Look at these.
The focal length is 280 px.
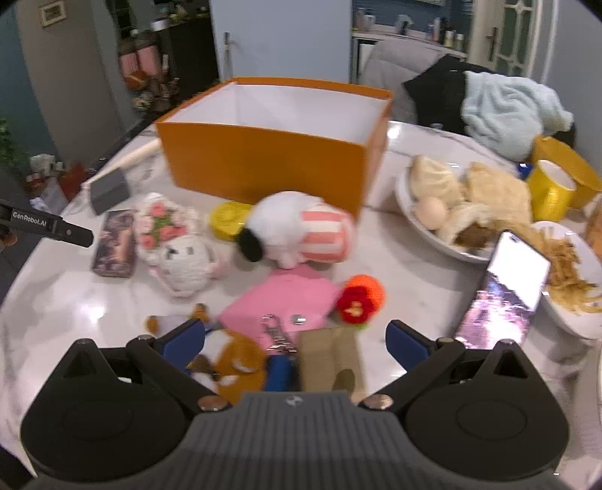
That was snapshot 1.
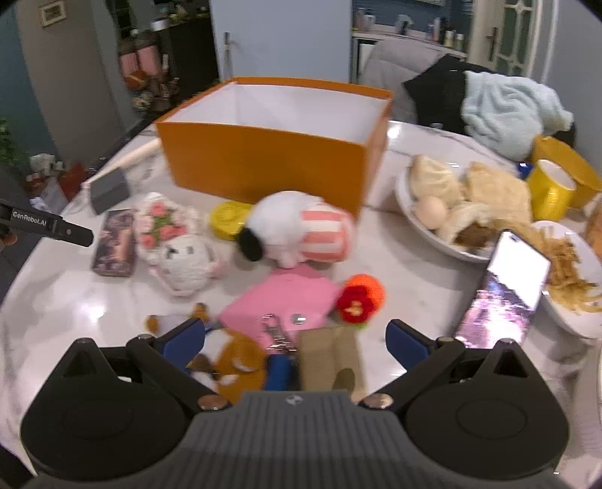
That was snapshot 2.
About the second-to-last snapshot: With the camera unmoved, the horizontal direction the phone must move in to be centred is left.
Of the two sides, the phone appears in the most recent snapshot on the right.
